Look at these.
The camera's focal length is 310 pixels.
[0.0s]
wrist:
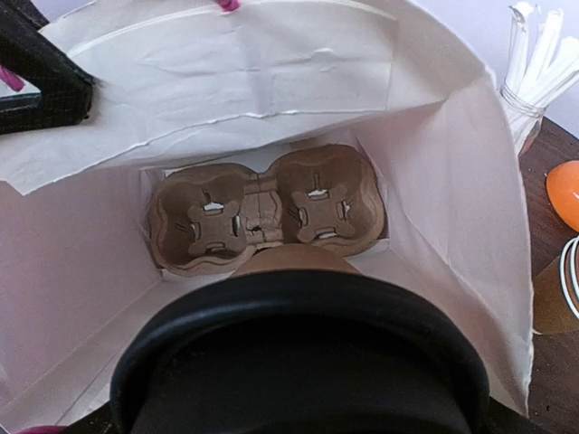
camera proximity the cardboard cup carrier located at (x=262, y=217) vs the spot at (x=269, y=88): the spot at (x=269, y=88)
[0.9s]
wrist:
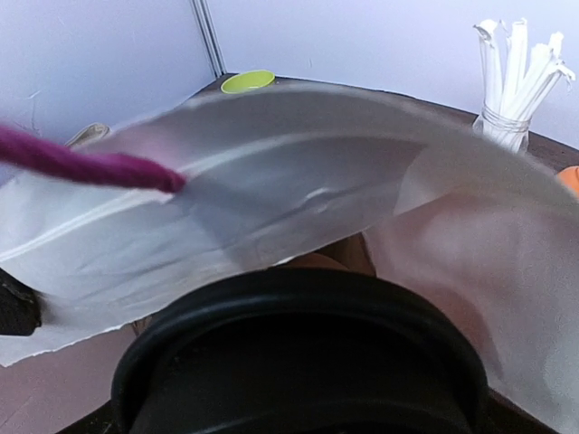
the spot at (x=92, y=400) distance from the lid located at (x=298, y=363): 35.7 centimeters
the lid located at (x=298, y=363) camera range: 4.6 centimeters
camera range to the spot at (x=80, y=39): 46.5 centimeters
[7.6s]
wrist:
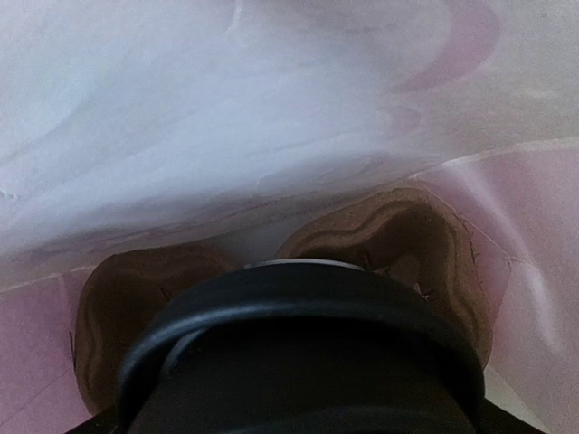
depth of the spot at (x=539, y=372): 14.8 centimeters
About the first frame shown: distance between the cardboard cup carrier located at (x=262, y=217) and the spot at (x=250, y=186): 2.7 centimeters
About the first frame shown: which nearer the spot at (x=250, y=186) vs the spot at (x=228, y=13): the spot at (x=228, y=13)
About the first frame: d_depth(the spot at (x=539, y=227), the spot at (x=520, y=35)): 10.6 centimeters
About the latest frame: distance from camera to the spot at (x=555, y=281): 15.2 centimeters
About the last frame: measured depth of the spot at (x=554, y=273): 15.3 centimeters
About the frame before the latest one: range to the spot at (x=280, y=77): 71.5 centimeters
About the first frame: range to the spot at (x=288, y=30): 6.4 centimeters
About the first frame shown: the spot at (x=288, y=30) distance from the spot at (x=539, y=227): 40.4 centimeters
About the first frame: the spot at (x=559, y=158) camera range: 36.0 centimeters
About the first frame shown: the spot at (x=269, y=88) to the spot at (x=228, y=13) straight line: 2.5 centimeters
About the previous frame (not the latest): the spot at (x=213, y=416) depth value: 3.9 centimeters
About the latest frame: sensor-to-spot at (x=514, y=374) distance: 15.1 centimeters
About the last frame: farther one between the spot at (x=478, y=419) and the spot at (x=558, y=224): the spot at (x=558, y=224)
